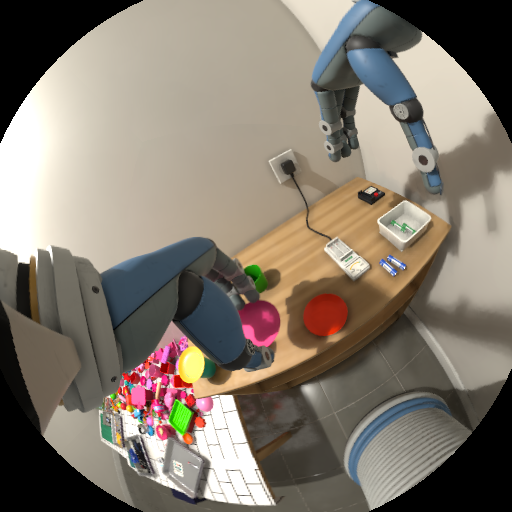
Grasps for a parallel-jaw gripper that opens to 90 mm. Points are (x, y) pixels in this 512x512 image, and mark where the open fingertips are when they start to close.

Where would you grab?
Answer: [[400, 222], [416, 245]]

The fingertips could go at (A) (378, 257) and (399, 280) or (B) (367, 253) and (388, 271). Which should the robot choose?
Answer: A

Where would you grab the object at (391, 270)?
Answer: [[378, 260], [398, 277]]

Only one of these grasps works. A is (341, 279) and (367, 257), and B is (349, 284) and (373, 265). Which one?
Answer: A

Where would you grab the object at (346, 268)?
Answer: [[334, 267], [356, 250]]

